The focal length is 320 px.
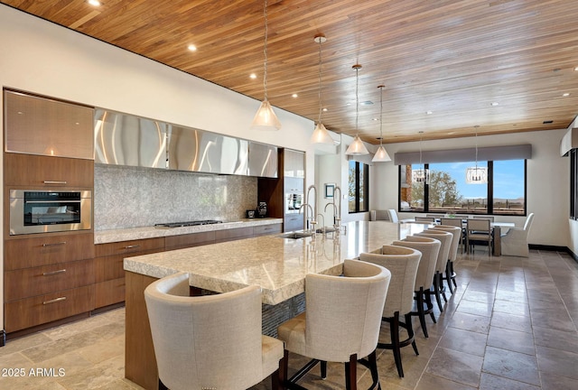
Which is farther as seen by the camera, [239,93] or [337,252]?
[239,93]

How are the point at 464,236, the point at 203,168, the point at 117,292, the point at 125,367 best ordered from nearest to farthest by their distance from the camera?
the point at 125,367, the point at 117,292, the point at 203,168, the point at 464,236

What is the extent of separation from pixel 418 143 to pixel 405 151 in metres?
0.41

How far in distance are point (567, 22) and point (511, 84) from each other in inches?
68.8

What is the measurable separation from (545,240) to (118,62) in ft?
31.2

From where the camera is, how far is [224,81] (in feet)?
15.0

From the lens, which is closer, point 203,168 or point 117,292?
point 117,292

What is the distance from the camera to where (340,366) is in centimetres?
242

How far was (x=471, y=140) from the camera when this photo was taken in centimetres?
866

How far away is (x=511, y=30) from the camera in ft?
10.1

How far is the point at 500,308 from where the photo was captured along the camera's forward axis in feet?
12.3

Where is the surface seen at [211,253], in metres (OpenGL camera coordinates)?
(-0.58, -0.44, -2.39)

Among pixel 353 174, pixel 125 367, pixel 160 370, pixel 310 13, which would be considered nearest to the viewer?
pixel 160 370

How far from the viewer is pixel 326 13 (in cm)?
281

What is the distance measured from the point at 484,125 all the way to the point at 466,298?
494 cm

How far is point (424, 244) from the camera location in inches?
111

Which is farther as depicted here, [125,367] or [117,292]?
[117,292]

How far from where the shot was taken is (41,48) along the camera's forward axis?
294cm

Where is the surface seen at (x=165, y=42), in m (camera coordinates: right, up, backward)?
(-1.32, 1.63, -3.40)

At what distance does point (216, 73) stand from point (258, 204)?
265cm

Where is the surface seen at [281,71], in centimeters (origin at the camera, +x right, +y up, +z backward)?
(-10, 161, -416)

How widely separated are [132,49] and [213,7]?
137cm

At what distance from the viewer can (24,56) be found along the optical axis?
2836 mm
